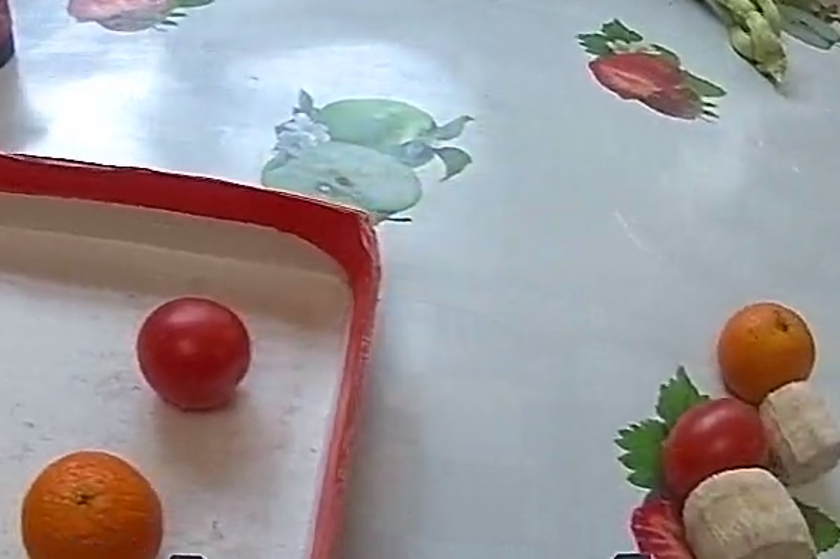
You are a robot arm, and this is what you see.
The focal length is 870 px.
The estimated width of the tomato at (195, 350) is 3cm.
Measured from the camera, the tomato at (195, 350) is 24cm away.
